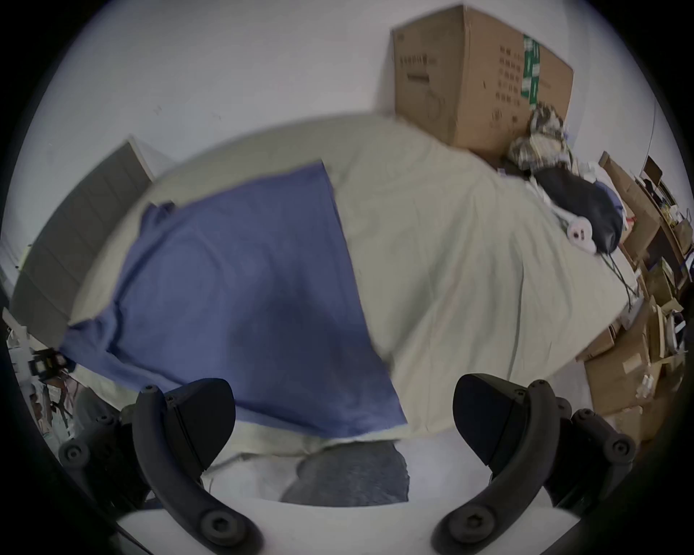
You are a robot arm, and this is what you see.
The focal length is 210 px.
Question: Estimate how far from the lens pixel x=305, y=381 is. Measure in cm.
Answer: 17.9 cm

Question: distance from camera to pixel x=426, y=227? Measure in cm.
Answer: 28.5 cm

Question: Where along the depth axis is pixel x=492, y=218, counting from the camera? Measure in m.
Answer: 0.293 m

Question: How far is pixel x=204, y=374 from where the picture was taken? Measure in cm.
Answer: 18.3 cm

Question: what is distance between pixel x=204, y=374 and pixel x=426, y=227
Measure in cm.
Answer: 35.3 cm

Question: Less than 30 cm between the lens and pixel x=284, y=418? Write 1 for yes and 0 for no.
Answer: 1

